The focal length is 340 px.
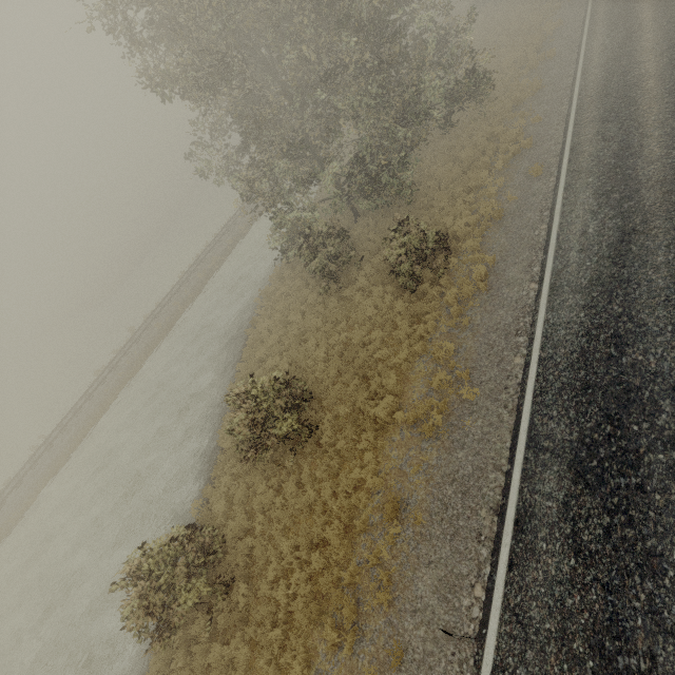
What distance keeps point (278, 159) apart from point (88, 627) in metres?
21.9

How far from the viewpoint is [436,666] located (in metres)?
6.90

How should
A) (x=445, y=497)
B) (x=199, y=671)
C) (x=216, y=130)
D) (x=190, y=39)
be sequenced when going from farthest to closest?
(x=216, y=130)
(x=190, y=39)
(x=199, y=671)
(x=445, y=497)

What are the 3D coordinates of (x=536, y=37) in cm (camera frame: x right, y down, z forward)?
(1288, -1943, 2186)

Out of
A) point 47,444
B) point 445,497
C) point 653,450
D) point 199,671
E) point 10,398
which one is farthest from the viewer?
point 10,398

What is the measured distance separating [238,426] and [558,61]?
26.4 m

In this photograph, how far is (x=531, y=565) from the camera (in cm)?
689

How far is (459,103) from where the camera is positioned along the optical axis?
17.2 meters

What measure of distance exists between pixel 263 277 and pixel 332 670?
850 inches

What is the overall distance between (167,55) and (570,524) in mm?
22379

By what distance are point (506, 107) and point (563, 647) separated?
2348cm

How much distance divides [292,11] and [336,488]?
59.0 ft

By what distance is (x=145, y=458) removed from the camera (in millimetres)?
18844

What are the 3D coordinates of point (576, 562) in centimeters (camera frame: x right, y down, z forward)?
(462, 436, 653)

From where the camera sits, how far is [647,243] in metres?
9.65

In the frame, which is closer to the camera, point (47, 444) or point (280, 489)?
point (280, 489)

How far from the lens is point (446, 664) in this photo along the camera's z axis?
682 cm

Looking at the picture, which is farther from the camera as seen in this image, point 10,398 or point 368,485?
point 10,398

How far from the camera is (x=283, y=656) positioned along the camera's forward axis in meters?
8.66

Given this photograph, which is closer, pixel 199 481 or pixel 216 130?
pixel 199 481

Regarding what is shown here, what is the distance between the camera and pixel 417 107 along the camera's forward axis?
16188 mm
